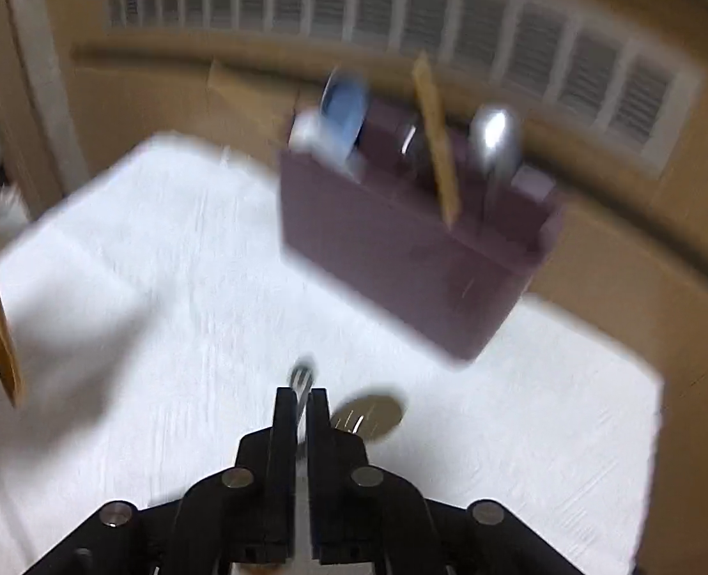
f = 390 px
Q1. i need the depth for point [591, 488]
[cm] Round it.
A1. 20 centimetres

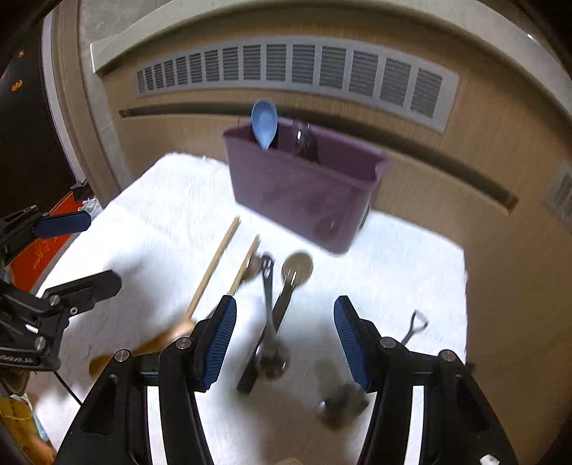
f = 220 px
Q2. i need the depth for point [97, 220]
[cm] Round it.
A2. 28 centimetres

